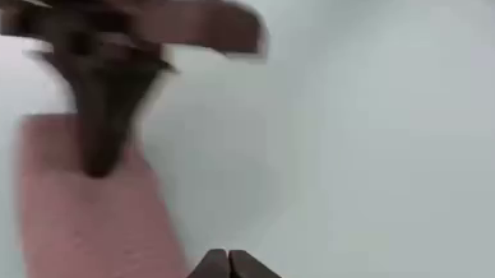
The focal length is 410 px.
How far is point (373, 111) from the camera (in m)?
0.319
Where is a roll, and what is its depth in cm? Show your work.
Pixel: (89, 253)
Endpoints: (21, 242), (170, 219)
Span in the image = √((170 − 21)² + (242 − 219)²) = 151 px
Actual span ≈ 8.8 cm
Depth = focal length × actual span ÷ span in the image = 410 × 8.8 ÷ 151 = 23.9 cm
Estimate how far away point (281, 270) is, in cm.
24.9
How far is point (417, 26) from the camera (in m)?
0.379
